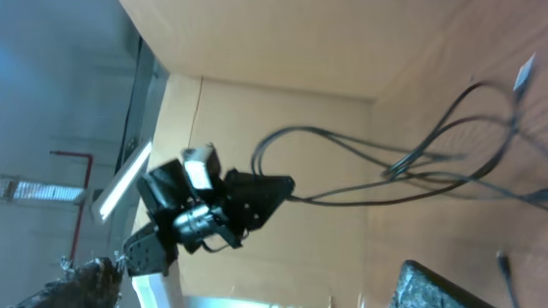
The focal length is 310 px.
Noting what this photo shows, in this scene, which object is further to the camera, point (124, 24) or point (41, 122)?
point (124, 24)

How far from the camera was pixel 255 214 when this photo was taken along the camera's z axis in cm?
40.0

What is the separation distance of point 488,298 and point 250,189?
0.399m

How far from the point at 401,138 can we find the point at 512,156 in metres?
0.415

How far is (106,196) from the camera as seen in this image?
9.968 feet

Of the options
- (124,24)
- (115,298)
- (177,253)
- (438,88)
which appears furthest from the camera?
(124,24)

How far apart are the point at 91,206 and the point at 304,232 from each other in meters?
2.738

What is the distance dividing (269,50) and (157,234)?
0.631 meters

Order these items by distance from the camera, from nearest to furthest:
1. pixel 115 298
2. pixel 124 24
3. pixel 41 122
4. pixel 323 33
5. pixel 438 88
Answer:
pixel 115 298, pixel 438 88, pixel 323 33, pixel 41 122, pixel 124 24

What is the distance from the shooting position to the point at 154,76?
12.281 ft

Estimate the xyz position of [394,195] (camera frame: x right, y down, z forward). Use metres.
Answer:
(0.334, 0.116, 0.882)

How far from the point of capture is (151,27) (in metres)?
0.840

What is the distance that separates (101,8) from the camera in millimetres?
3354

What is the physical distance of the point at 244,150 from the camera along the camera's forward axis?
3.906 ft

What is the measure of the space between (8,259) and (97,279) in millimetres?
3549

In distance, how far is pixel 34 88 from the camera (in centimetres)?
293.1

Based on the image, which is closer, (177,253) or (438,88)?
(177,253)

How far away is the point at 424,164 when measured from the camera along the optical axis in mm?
725

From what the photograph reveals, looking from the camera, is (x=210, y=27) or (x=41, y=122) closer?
(x=210, y=27)

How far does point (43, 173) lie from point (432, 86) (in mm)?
3647

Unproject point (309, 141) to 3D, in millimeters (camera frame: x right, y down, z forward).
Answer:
(132, -47, 1191)

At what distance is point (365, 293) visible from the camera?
1044 millimetres

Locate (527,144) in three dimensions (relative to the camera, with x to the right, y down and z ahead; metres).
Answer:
(0.343, -0.013, 0.434)
